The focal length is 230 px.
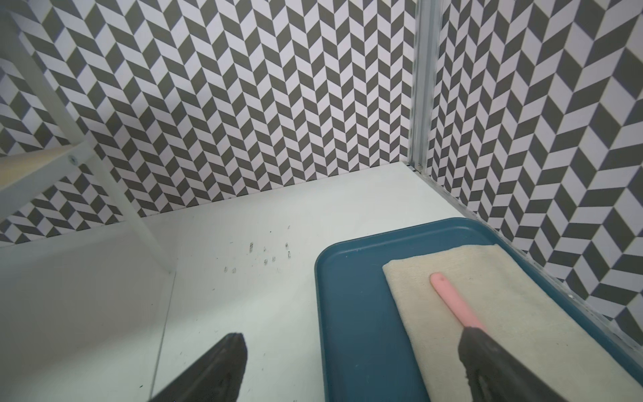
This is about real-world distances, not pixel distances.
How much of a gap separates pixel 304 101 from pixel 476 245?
0.357m

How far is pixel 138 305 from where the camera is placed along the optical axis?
267 mm

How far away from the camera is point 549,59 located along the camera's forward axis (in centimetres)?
25.7

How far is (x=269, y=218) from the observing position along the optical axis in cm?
37.8

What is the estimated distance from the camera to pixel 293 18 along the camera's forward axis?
0.358 m

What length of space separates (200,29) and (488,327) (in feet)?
1.676

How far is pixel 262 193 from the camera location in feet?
1.451

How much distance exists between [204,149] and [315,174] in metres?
0.219

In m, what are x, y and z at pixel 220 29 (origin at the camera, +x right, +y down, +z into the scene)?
(-0.179, -0.259, 0.345)

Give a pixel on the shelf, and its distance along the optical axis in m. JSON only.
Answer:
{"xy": [74, 158], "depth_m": 0.181}

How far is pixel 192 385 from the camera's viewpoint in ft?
0.221

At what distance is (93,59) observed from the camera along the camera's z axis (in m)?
0.330

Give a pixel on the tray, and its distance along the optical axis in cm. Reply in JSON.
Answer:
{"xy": [351, 313], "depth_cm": 23.1}

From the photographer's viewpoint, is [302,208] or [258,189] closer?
[302,208]

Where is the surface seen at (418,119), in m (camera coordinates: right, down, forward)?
(0.177, -0.180, 0.480)

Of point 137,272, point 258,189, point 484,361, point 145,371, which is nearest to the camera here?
point 484,361

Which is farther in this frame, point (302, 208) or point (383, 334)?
point (302, 208)

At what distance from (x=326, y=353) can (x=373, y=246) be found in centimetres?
14.4

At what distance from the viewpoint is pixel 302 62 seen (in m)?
0.390
